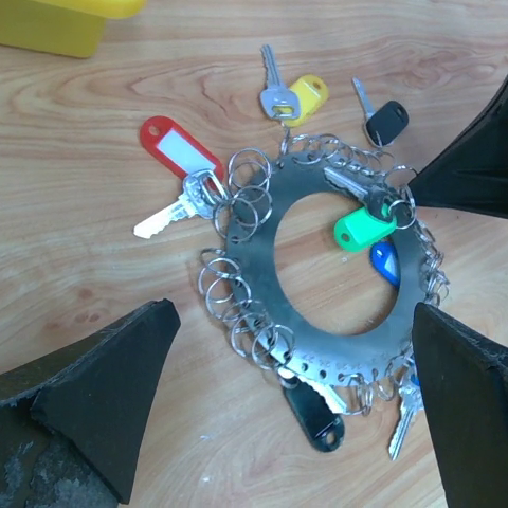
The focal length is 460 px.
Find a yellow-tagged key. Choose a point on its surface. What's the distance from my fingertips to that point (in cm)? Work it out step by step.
Where the fingertips would meet: pixel (287, 312), depth ≈ 14.9 cm
Yellow-tagged key: pixel (310, 89), depth ≈ 29.2 cm
Ahead = object depth − fingertip depth = 29.2 − 14.9 = 14.3 cm
Right of the fingertips ≈ 1.3 cm
Down from the fingertips ≈ -12.5 cm
Straight-line distance = √(ahead² + right² + down²) = √(14.3² + 1.3² + (-12.5)²) = 19.0 cm
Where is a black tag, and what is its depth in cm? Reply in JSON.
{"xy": [387, 122], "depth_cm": 31.9}
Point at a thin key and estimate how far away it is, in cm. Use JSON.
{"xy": [278, 100], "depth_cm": 27.8}
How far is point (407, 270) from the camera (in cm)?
28.9
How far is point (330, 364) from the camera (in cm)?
24.7
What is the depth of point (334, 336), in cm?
25.4
